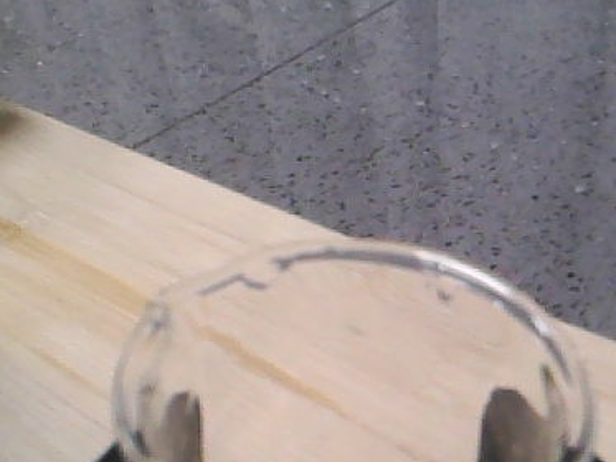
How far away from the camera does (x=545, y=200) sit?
24.4 cm

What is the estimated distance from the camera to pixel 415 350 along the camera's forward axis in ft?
0.339

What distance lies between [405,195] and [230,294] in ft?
0.527

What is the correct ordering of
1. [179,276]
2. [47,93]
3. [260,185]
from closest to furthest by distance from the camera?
[179,276] → [260,185] → [47,93]

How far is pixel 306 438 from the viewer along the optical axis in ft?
0.381

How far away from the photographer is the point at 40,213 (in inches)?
8.94

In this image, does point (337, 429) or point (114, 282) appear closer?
point (337, 429)

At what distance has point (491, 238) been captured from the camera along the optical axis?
23.1 centimetres

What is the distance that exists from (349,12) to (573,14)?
10.3 centimetres

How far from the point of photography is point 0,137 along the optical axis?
0.867 ft

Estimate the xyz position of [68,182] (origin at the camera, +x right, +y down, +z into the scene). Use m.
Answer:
(-0.069, -0.014, 0.240)

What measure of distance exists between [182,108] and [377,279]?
9.05 inches

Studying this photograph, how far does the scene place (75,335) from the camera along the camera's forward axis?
0.186 metres

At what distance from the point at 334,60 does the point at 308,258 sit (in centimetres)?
25.5

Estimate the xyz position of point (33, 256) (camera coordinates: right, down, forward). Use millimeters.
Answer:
(-70, 7, 212)

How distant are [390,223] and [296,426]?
0.440ft

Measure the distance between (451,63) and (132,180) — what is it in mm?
154

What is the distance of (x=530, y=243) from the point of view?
0.746ft

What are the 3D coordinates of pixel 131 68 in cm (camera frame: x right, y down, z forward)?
(-7.5, -6.9, 35.1)

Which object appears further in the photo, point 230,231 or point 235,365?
point 230,231

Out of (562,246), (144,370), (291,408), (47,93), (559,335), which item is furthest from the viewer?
(47,93)

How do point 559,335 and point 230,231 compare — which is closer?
point 559,335

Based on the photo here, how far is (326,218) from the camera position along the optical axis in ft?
0.814
